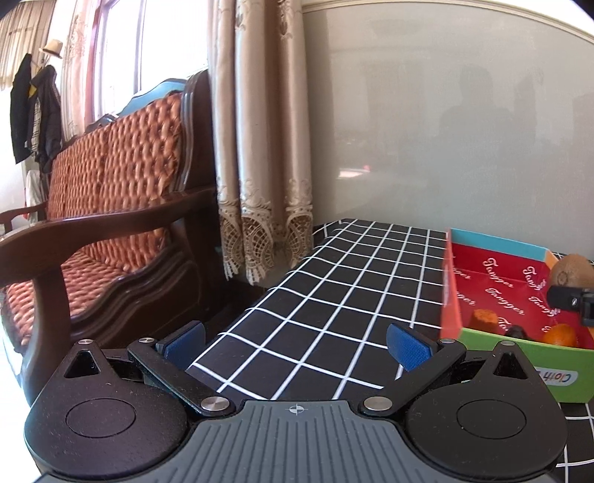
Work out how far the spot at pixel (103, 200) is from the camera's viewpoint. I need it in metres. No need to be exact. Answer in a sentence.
That's 0.78 metres.
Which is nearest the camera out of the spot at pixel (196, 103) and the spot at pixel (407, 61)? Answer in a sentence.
It's the spot at pixel (407, 61).
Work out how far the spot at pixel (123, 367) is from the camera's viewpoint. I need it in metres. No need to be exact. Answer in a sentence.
I'd estimate 0.08 metres.
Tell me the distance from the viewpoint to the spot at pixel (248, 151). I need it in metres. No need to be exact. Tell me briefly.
Looks like 0.51 metres.
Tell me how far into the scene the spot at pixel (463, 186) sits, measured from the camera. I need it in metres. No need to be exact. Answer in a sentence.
It's 0.49 metres away.
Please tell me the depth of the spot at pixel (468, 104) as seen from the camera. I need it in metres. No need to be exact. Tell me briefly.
0.42 metres, roughly.
